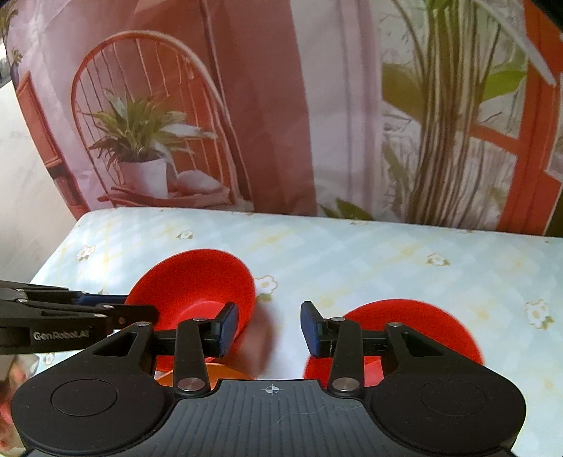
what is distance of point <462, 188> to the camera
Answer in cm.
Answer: 27.6 cm
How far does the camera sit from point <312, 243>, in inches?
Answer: 11.7 in
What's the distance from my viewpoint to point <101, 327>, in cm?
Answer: 13.5 cm
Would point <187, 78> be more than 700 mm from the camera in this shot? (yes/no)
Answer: no
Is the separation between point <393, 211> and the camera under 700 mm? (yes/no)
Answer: yes
